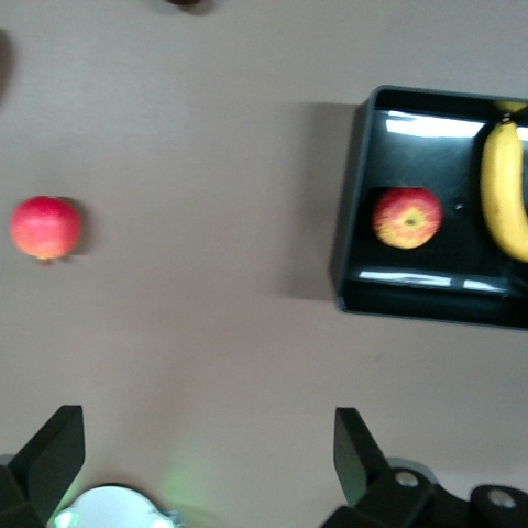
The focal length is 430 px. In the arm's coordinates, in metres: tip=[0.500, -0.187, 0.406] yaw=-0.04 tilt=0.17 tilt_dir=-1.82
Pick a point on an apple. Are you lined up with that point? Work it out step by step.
Apple: at (407, 219)
Going straight down, the gripper lands at: (238, 237)
Gap right in the image ~ 0.195 m
Gap up in the image ~ 0.031 m
Image right, in the arm's axes = (cos(yaw), sin(yaw)) = (cos(-0.04), sin(-0.04)) = (0.999, -0.040)
Image up, in the arm's axes = (-sin(yaw), cos(yaw)) = (0.040, 0.999)
Move = gap right * image right + gap up * image up = 0.195 * (0.999, -0.040) + 0.031 * (0.040, 0.999) = (0.196, 0.023) m
New position = tip + move = (0.500, -0.187) + (0.196, 0.023) = (0.696, -0.164) m
Distance to move = sqrt(0.196**2 + 0.023**2) = 0.197 m
Lined up (within 0.02 m)? 0.197 >= 0.02, so no
